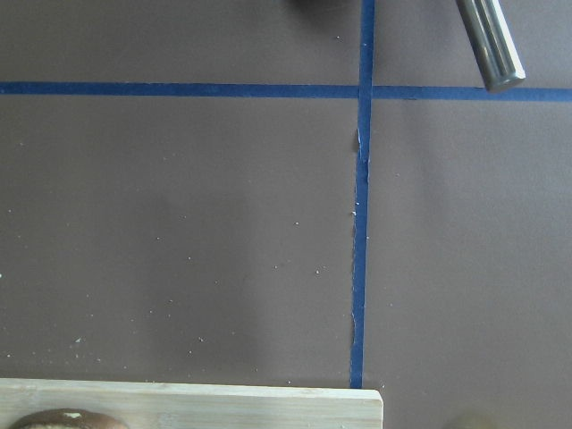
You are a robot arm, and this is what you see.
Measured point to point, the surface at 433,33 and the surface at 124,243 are 29.9 cm apart.
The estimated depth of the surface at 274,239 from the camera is 33.7 cm.
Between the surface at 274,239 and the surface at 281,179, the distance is 4.9 cm.
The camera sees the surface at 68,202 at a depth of 33.7 cm.
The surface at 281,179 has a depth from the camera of 33.3 cm.
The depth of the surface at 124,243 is 33.9 cm.
